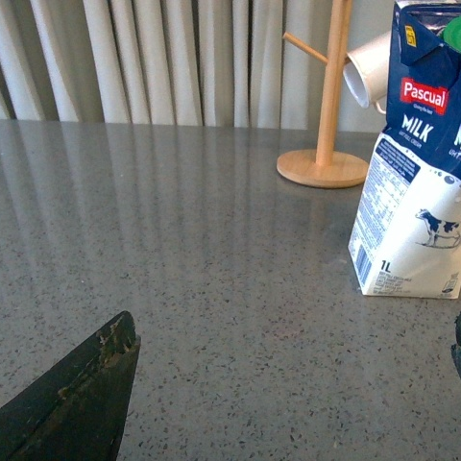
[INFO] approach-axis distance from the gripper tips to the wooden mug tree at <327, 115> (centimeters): 42
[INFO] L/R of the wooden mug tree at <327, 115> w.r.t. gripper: right
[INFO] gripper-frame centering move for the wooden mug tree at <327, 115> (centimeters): 8 to the right, then 4 down
